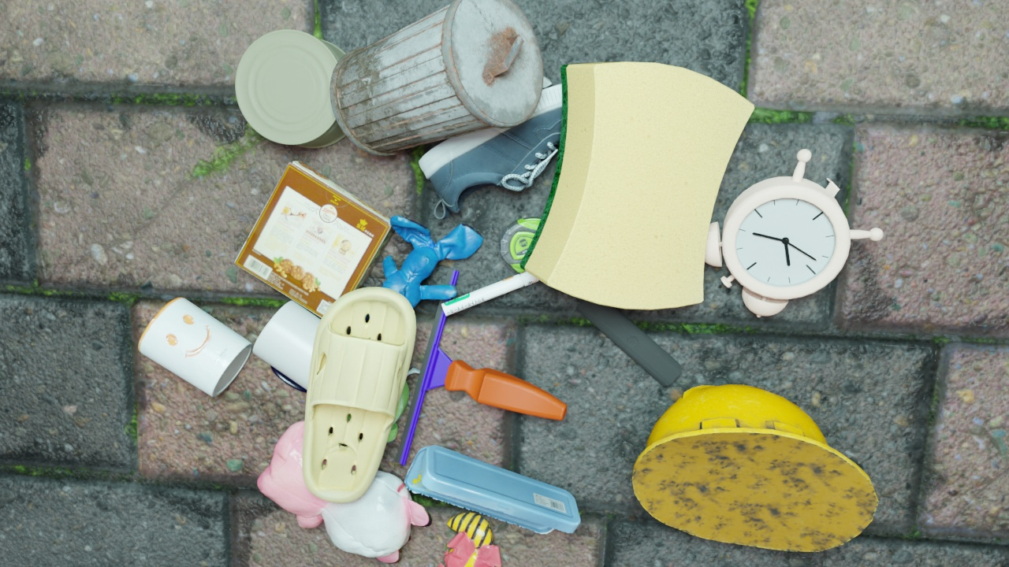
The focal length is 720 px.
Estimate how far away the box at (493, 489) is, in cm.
87.5
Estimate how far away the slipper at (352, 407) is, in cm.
80.9
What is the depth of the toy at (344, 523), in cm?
90.4
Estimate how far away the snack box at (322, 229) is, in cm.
87.5
